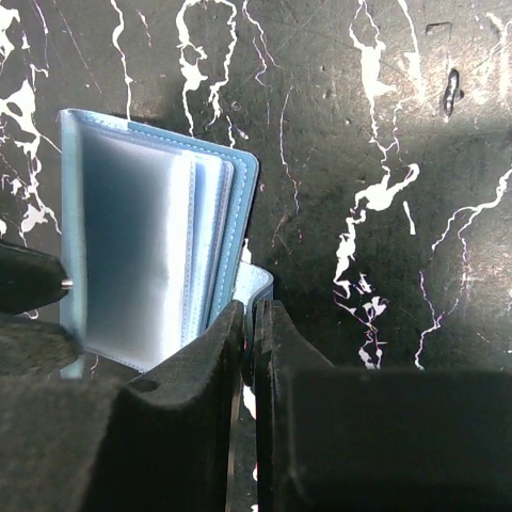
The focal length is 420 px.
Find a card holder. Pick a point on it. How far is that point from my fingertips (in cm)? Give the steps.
Where the fingertips would meet: pixel (252, 307), depth ≈ 14.9 cm
Card holder: pixel (157, 200), depth ≈ 16.2 cm
Forward = object depth − fingertip depth = 16.2 − 14.9 = 1.3 cm
Right of the fingertips ≈ -3.7 cm
Down from the fingertips ≈ -4.0 cm
Total distance = √(forward² + right² + down²) = √(1.3² + (-3.7)² + (-4.0)²) = 5.6 cm
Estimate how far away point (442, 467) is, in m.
0.030
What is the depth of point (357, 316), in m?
0.154
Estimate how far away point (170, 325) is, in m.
0.177
